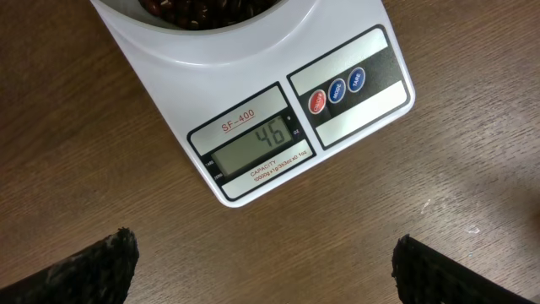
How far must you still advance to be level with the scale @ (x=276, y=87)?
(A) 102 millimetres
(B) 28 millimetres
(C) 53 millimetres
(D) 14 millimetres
(A)
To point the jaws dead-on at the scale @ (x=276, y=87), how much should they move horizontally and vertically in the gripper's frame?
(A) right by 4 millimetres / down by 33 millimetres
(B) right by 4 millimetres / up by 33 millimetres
(B)
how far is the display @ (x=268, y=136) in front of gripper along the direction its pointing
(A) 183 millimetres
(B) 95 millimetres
(B)
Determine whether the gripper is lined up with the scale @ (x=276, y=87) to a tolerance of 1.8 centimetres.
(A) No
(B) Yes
(A)
